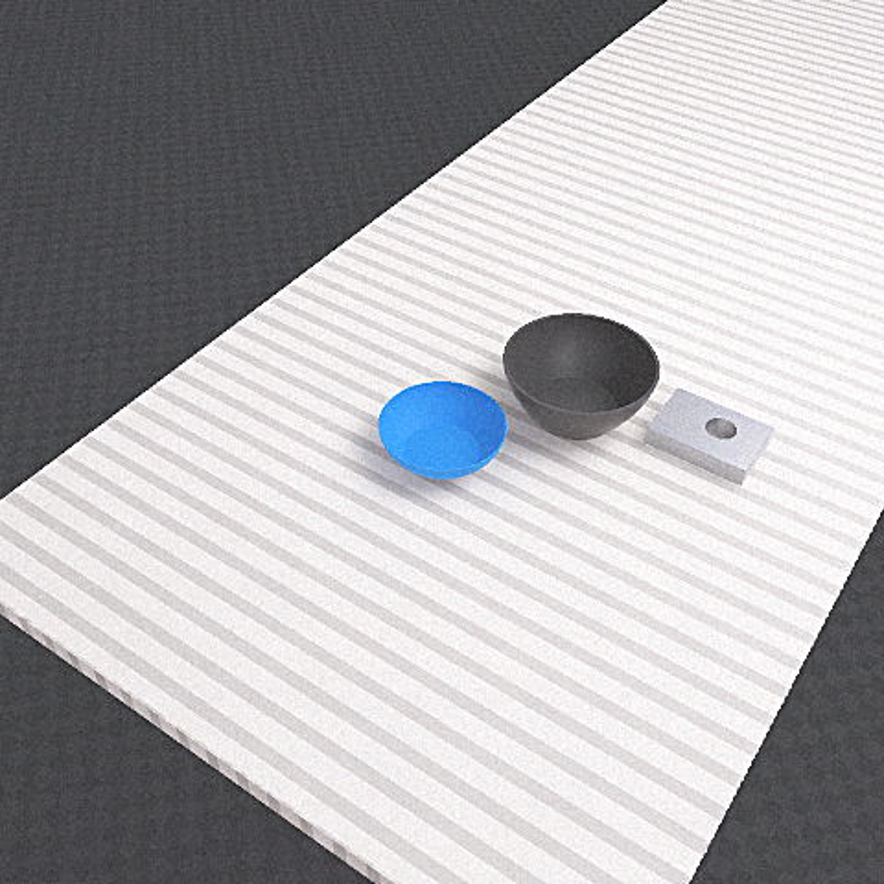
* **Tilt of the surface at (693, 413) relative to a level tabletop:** 0 deg
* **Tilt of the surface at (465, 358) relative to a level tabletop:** 0 deg
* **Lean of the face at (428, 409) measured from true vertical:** 41 deg
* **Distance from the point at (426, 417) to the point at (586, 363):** 8 inches
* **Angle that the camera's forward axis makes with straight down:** 45 deg
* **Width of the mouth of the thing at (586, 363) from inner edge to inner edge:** 6 inches
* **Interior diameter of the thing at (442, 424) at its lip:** 5 inches
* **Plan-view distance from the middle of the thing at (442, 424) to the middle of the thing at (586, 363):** 6 inches
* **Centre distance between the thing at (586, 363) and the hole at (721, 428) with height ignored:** 6 inches
